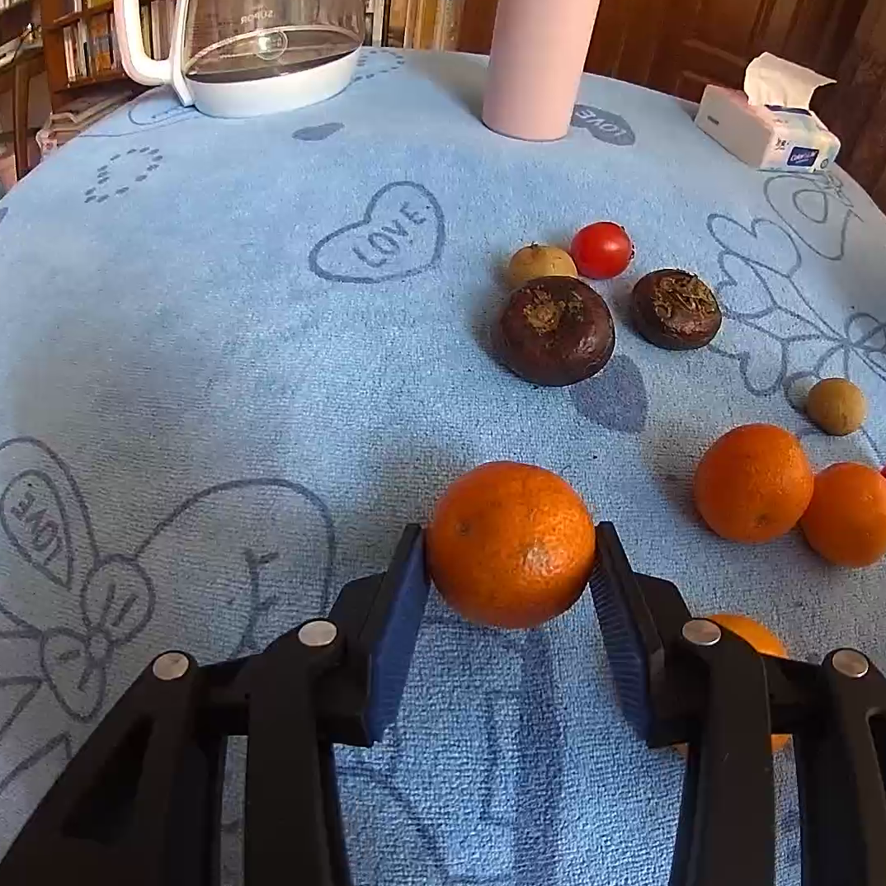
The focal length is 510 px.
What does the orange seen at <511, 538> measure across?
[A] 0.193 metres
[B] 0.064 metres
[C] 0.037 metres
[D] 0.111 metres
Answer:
C
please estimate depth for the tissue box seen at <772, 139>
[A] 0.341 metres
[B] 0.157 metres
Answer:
A
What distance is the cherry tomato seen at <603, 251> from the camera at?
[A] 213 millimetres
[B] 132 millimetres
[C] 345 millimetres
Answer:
A
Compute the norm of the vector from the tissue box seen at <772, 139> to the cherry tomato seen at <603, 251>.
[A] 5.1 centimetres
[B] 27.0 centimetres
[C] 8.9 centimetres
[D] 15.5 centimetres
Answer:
B
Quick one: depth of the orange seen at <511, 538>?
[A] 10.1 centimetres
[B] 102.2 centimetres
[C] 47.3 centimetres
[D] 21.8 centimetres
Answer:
A
